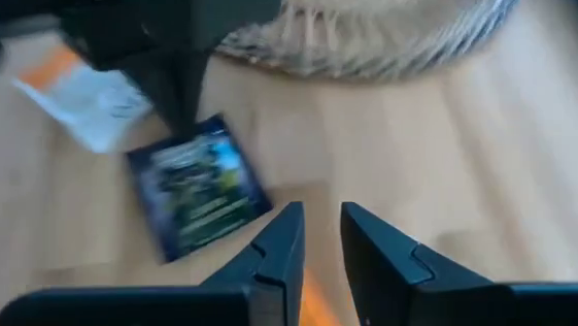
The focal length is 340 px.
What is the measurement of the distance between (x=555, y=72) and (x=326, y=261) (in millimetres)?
230

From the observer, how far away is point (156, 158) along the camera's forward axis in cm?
19.9

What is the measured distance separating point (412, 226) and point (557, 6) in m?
0.24

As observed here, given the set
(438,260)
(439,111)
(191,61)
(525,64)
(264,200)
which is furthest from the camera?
(525,64)

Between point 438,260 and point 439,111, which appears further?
point 439,111

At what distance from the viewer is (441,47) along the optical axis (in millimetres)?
240

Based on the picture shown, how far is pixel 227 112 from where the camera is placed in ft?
0.71

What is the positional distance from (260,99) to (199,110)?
4.0cm

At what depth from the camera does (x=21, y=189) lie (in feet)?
0.62

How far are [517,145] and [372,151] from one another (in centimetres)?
10.2

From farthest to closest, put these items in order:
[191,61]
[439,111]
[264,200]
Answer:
1. [439,111]
2. [264,200]
3. [191,61]

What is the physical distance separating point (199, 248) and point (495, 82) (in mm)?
234

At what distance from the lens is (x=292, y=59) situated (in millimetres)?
228

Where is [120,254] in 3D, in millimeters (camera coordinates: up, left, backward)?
(-49, 90, -179)

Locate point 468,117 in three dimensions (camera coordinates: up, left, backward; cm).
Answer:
(3.2, -12.4, -22.7)

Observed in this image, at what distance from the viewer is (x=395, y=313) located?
0.07 metres

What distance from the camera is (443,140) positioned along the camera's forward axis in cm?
21.9

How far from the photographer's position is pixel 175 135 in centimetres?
19.6

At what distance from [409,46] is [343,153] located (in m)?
0.10

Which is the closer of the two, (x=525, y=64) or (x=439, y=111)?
(x=439, y=111)

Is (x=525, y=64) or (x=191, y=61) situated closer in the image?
(x=191, y=61)

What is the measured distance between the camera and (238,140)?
209 mm

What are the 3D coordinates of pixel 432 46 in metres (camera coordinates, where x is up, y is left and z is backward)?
(0.085, -0.105, -0.240)
